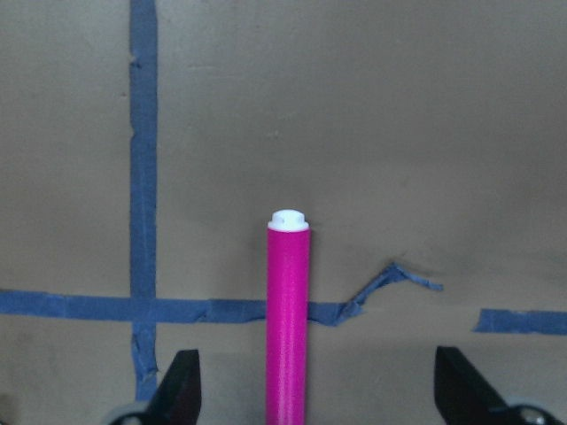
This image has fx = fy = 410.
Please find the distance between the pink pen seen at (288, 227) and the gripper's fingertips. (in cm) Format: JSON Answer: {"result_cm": 5.5}
